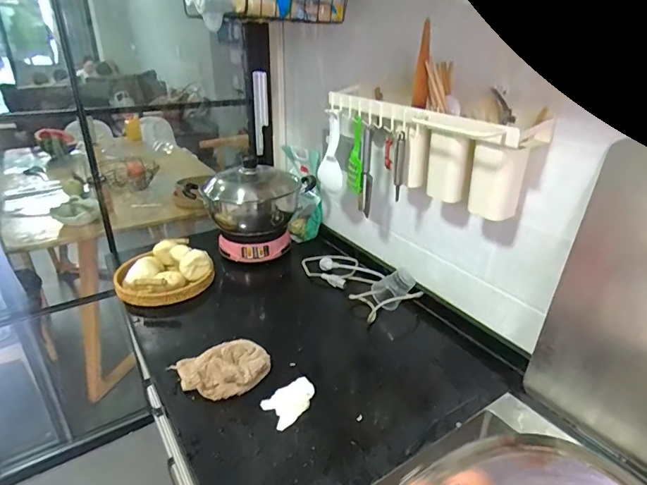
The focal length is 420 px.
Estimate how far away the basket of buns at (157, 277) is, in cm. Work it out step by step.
Endpoints: (121, 301), (206, 251)
Real size ≈ 23.5 cm
Size in the image = √((206 − 121)² + (301 − 251)²) = 99 px
Distance from the camera = focal length × real size / size in the image = 420 × 23.5 / 99 = 99.7 cm
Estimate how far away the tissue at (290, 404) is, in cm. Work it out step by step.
Endpoints: (263, 410), (308, 379)
Real size ≈ 9.1 cm
Size in the image = √((308 − 263)² + (410 − 379)²) = 55 px
Distance from the camera = focal length × real size / size in the image = 420 × 9.1 / 55 = 69.5 cm
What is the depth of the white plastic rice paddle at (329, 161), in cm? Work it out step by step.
Endpoints: (329, 109), (329, 193)
Real size ≈ 19.1 cm
Size in the image = 193 − 109 = 84 px
Distance from the camera = focal length × real size / size in the image = 420 × 19.1 / 84 = 95.5 cm
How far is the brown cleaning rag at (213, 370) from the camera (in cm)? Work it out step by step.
Endpoints: (182, 390), (269, 354)
Real size ≈ 17.0 cm
Size in the image = √((269 − 182)² + (390 − 354)²) = 94 px
Distance from the camera = focal length × real size / size in the image = 420 × 17.0 / 94 = 76.0 cm
